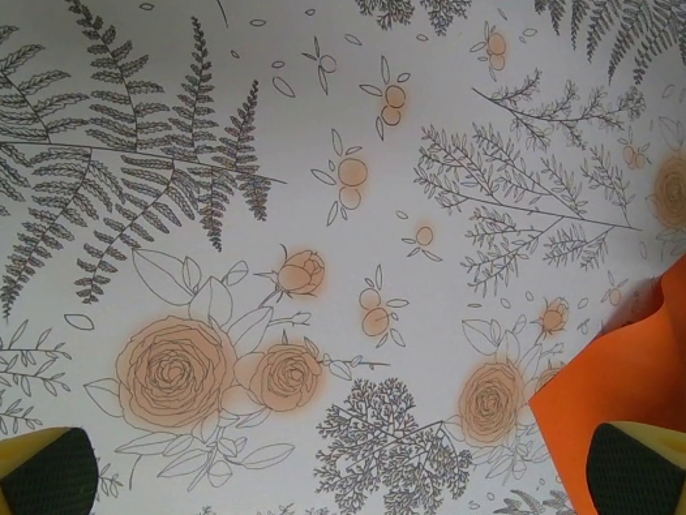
- which one is more distant the spot at (334, 344) or the spot at (140, 492)
- The spot at (334, 344) sits farther back.
- Give the 3D distance separating the spot at (517, 308) and the spot at (274, 111). [inches]
- 5.8 inches or so.
- Estimate how far the spot at (219, 95) lies from the spot at (471, 340) in the physical scene. [inches]
- It's about 5.9 inches.
- Tell me which of the spot at (659, 479) and the spot at (517, 308) sits nearer to the lens.
- The spot at (659, 479) is closer.
